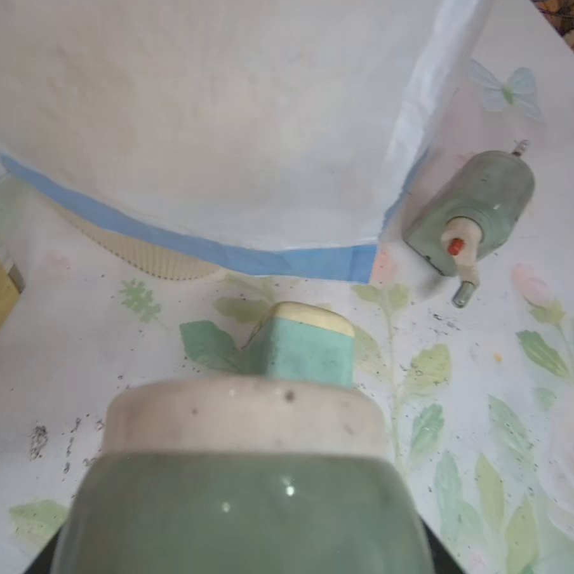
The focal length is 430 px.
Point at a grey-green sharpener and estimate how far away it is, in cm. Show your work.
Pixel: (465, 223)
Edge pixels: (446, 184), (507, 237)
Apparent span = √((507 − 446)² + (237 − 184)²) = 81 px
Actual span ≈ 5.9 cm
Distance = focal length × actual span ÷ apparent span = 430 × 5.9 ÷ 81 = 31.3 cm
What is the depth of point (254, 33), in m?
0.126
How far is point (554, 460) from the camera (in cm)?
34.1
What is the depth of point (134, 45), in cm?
13.6
